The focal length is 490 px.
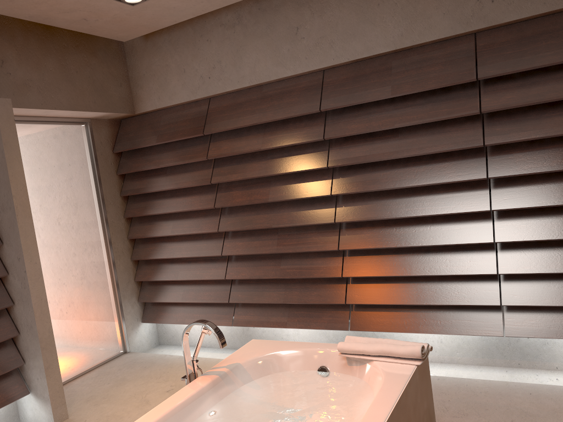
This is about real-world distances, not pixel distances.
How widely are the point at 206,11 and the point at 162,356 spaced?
8.72ft

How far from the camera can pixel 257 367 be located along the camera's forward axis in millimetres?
2272

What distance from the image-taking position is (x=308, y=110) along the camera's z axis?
3.30 m

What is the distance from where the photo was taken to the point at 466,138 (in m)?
2.87

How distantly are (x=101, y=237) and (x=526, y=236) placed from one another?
317cm

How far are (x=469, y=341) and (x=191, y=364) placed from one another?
1908 mm

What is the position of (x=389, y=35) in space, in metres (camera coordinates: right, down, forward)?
(0.67, -1.09, 3.04)

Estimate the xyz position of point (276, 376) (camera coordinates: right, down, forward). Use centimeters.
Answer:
(-2, 76, 225)

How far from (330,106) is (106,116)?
197cm

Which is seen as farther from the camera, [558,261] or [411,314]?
[411,314]

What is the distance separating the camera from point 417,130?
10.00 ft

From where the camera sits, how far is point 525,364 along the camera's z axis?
119 inches

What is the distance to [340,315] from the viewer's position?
11.3ft

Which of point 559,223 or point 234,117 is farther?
point 234,117

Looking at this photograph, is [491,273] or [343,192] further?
[343,192]

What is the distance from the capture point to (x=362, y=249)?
11.0 ft

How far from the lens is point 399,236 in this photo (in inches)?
124

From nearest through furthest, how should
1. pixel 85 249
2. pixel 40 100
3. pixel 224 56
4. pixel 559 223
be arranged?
pixel 559 223
pixel 40 100
pixel 224 56
pixel 85 249

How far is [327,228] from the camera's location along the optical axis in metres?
3.42

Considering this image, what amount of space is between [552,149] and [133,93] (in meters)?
3.15

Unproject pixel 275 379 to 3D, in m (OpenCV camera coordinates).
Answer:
(-0.03, 0.77, 2.22)

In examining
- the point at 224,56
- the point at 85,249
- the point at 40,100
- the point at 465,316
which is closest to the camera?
the point at 465,316

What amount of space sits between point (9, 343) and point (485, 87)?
3.27 meters
